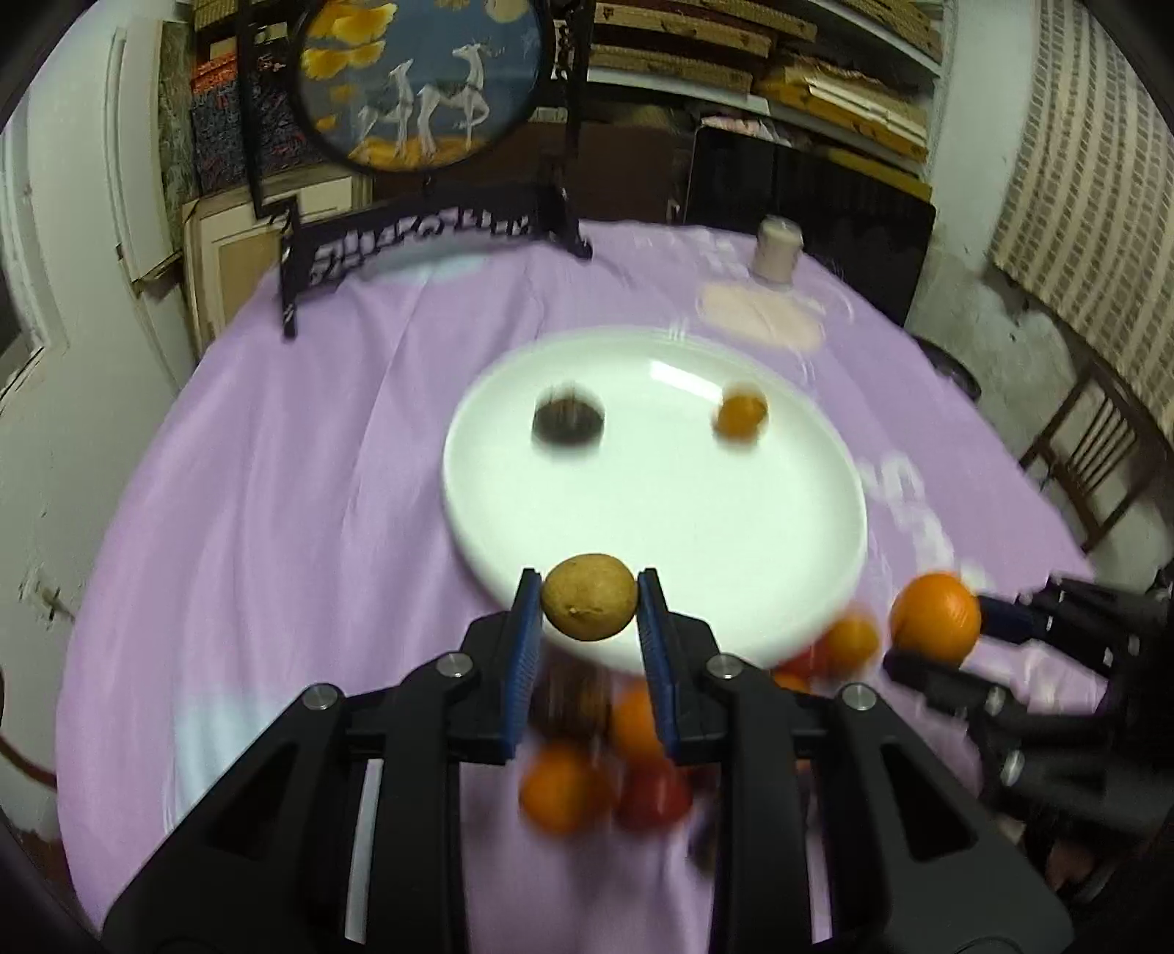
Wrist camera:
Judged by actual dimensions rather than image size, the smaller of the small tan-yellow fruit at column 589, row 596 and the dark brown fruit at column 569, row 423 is the small tan-yellow fruit.
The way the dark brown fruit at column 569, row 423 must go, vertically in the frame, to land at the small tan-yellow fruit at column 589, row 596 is down.
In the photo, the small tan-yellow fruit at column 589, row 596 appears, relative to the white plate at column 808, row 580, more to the left.
